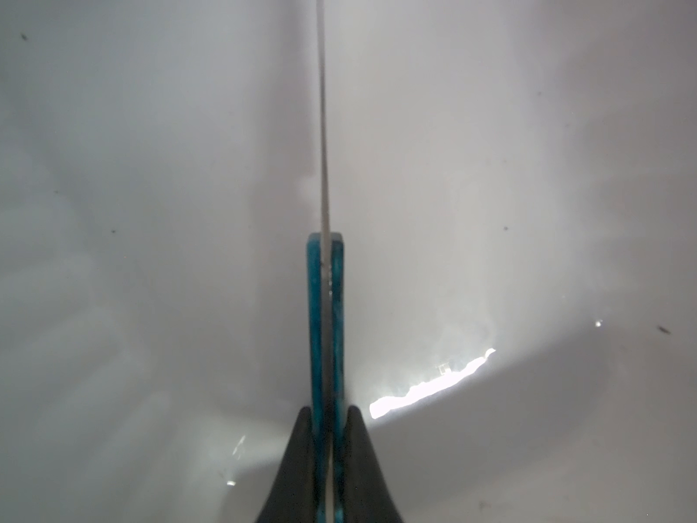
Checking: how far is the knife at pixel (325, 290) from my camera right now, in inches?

2.8

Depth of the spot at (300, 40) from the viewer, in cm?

7.4

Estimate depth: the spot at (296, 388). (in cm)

9.8

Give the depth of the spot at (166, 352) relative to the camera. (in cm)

9.1

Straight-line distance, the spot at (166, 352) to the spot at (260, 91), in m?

0.079

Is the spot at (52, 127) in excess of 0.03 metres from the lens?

yes

